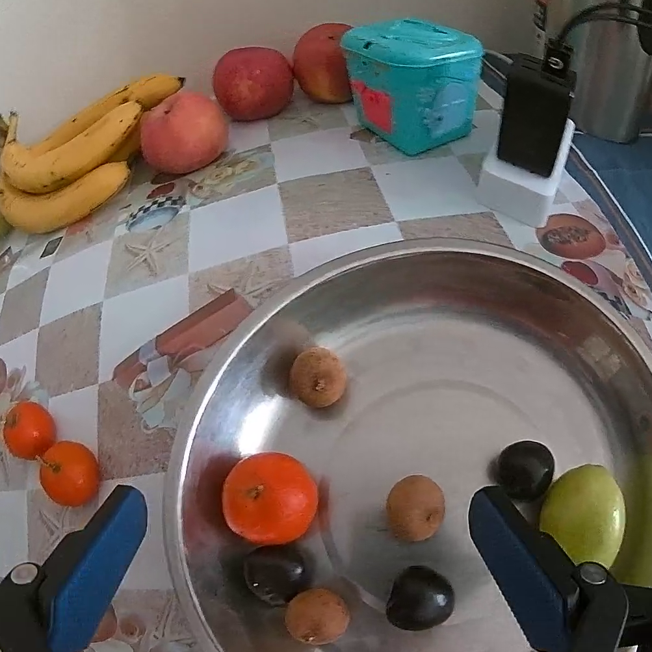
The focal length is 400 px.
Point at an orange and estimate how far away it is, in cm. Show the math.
Location: (268, 495)
Edges: (221, 498), (318, 498)
Apparent size = 318 − 221 = 97 px
True size ≈ 3.9 cm
Distance = focal length × true size / apparent size = 400 × 3.9 / 97 = 16.1 cm
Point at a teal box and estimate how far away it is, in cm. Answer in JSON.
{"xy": [413, 72], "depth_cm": 18.2}
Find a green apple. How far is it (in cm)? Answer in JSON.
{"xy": [583, 509], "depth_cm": 11.8}
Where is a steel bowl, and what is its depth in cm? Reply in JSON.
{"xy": [470, 348], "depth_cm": 18.5}
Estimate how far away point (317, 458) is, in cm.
18.2
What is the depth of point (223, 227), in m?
0.249
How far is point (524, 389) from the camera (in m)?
0.173
